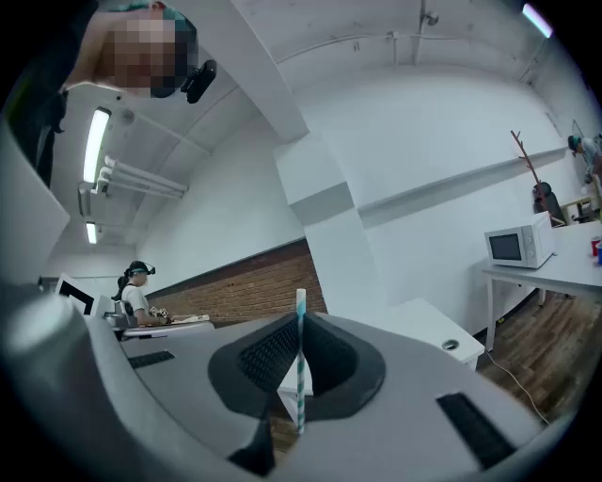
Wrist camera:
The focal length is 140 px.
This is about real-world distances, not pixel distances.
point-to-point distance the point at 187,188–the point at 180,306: 200 cm.
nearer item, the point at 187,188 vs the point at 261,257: The point at 261,257.
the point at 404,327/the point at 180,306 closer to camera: The point at 404,327.
